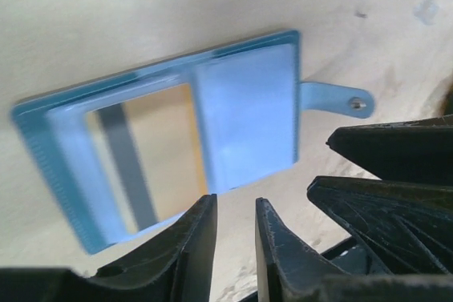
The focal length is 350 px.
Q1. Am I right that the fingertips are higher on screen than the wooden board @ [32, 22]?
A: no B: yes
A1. A

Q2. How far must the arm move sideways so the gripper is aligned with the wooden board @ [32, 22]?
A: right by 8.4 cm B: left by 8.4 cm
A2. B

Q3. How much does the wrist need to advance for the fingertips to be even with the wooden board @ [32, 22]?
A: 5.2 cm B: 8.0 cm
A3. A

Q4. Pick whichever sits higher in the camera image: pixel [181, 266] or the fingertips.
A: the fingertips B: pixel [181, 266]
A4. A

